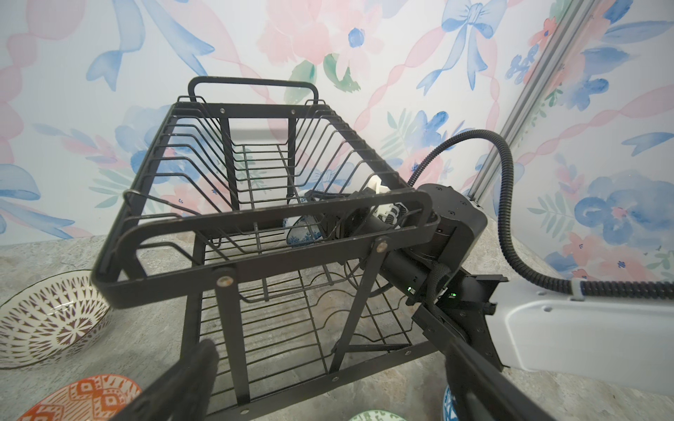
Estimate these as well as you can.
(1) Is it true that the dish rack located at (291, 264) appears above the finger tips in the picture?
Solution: Yes.
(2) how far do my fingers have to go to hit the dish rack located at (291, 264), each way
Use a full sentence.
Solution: The dish rack located at (291, 264) is 2.2 centimetres to the left, 0.1 centimetres up and 5.3 centimetres forward.
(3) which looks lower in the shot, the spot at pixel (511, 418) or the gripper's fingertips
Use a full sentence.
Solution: In the shot, the spot at pixel (511, 418) appears lower than the gripper's fingertips.
